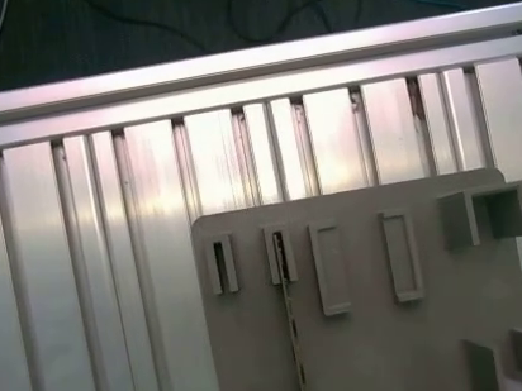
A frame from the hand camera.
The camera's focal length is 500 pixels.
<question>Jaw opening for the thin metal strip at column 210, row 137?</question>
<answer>~2.9 cm</answer>
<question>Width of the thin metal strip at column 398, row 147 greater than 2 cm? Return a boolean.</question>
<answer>true</answer>
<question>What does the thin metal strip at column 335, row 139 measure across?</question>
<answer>~3.1 cm</answer>
